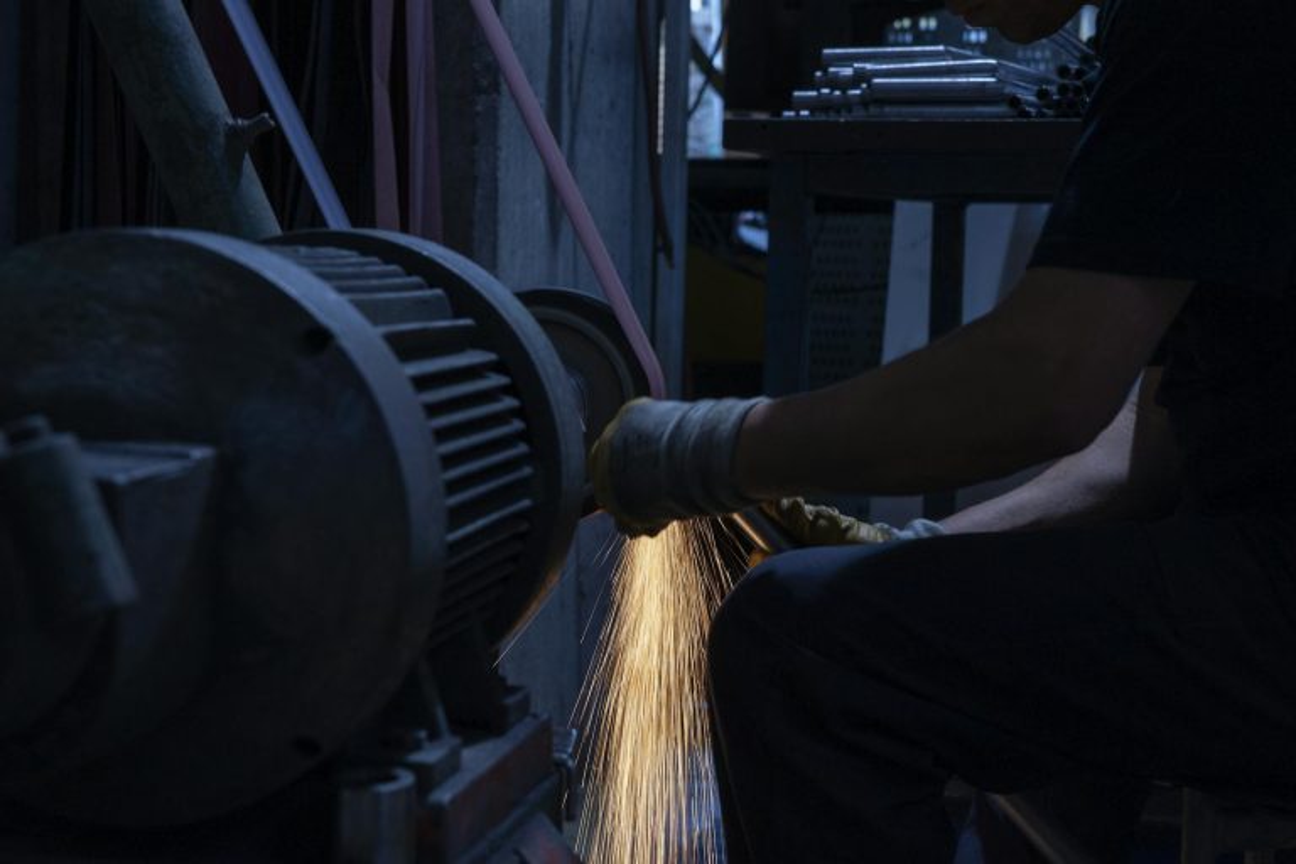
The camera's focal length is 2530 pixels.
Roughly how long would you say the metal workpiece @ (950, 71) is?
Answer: Roughly 1.0 feet.
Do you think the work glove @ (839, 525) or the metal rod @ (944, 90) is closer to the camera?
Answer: I'd say the work glove.
